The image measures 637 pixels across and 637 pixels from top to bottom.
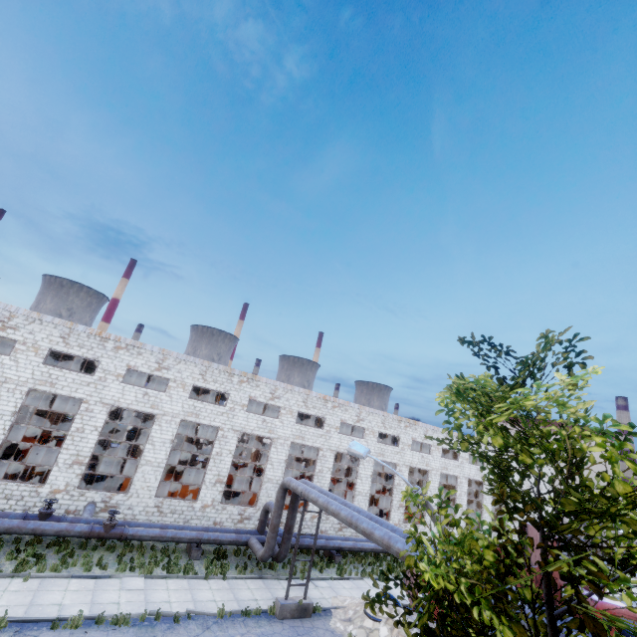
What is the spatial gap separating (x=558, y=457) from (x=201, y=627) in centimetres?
1535

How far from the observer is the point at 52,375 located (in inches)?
787

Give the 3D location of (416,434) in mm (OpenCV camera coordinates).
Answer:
(10292, 12173, 33438)

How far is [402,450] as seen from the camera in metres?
32.2

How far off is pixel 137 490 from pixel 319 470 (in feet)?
45.2

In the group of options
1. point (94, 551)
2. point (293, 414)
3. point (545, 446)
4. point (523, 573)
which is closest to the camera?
point (545, 446)

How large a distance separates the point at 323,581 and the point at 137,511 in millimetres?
12614

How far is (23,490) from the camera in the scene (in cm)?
1836

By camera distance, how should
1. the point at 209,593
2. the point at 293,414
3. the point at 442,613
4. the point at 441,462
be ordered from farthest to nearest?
the point at 441,462 → the point at 293,414 → the point at 209,593 → the point at 442,613

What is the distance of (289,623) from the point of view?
1416cm

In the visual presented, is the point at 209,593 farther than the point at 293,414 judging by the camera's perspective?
No

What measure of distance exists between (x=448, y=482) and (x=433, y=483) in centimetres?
1640

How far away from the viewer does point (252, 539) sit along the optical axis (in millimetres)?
19391

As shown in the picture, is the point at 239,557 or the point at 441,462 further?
the point at 441,462

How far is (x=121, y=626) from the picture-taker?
11.7 m

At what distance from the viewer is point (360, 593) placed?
18.5 metres

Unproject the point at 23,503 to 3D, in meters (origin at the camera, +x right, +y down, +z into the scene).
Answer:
(-16.92, 10.59, 18.27)

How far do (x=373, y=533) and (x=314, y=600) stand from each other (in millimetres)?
8917

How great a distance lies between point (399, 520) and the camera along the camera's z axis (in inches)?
1196

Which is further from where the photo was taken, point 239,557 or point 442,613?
point 239,557

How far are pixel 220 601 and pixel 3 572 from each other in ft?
29.6

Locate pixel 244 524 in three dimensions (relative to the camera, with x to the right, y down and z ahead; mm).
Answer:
(-5518, 15296, 23703)

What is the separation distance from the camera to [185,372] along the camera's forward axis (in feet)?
78.0
